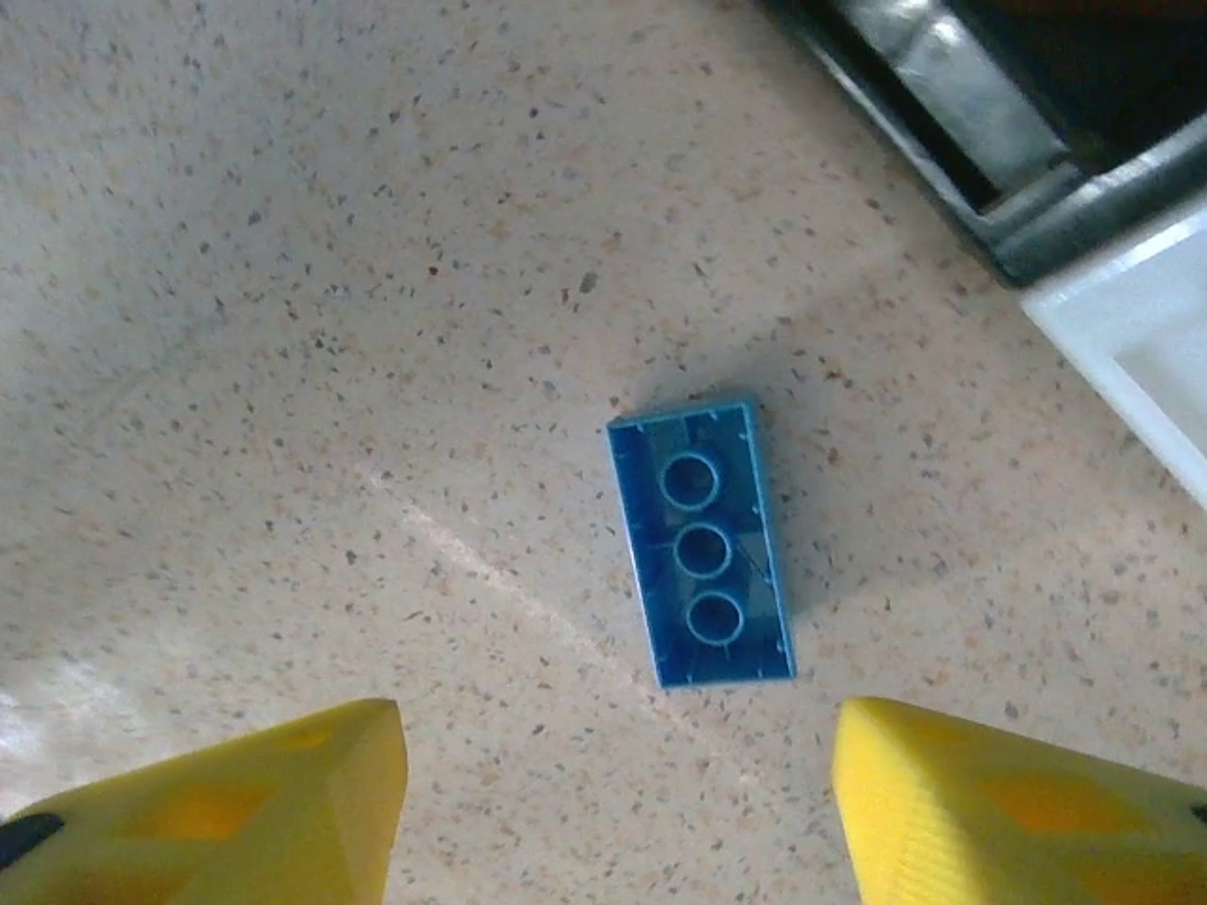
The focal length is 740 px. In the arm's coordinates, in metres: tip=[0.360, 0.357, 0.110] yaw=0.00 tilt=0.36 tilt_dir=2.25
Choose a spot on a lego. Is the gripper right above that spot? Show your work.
Lego: pixel (698, 543)
Going straight down, the gripper lands at: (692, 554)
Gap right in the picture ≈ 0.001 m
Gap up in the picture ≈ 0.001 m
Picture right, in the arm's axes = (cos(yaw), sin(yaw)) = (cos(0.00), sin(0.00)) = (1.000, 0.000)
Picture up, in the arm's axes = (-sin(yaw), cos(yaw)) = (0.000, 1.000)
Move = gap right × picture right + gap up × picture up = 0.001 × (1.000, 0.000) + 0.001 × (0.000, 1.000) = (0.001, 0.001) m
Target = tip + move = (0.360, 0.357) + (0.001, 0.001) = (0.361, 0.358) m
Distance to move = √(0.001² + 0.001²) = 0.001 m
Lined up (within 0.02 m)? 0.001 < 0.02, so yes
